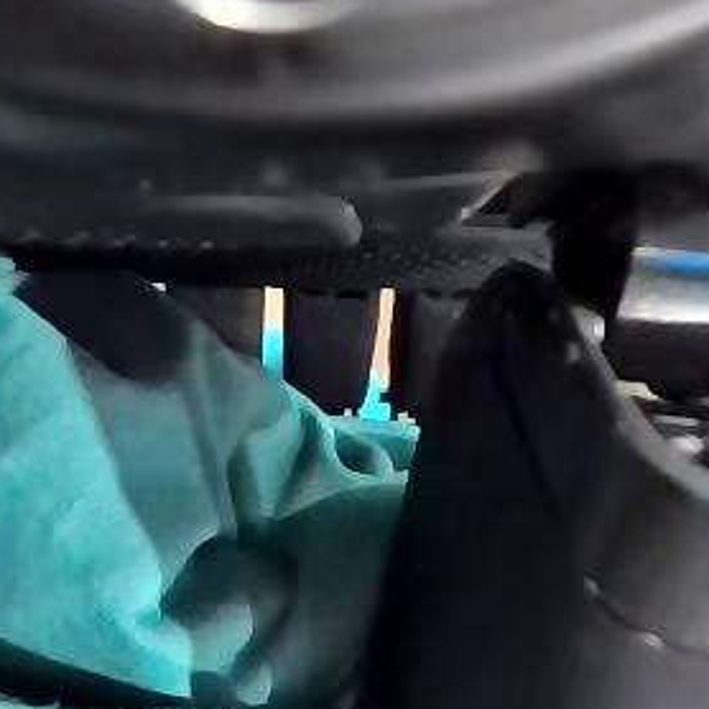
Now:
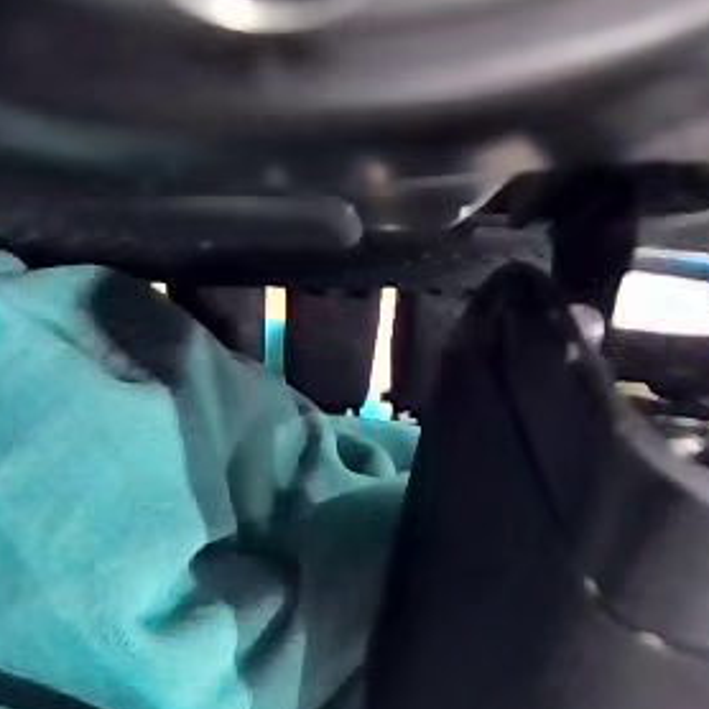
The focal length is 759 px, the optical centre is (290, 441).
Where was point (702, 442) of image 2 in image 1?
on the gripper
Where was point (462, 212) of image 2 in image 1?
on the gripper
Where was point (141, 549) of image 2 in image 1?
moved
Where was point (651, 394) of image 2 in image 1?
on the gripper
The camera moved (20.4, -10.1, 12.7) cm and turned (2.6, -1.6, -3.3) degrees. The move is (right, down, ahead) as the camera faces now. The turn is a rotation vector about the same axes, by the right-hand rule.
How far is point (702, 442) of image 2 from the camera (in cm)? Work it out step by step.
In image 1: it moves with the camera, so can't triangulate
Depth ≈ 4.6 cm
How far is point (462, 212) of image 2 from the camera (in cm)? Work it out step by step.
In image 1: it moves with the camera, so can't triangulate
Depth ≈ 5.9 cm
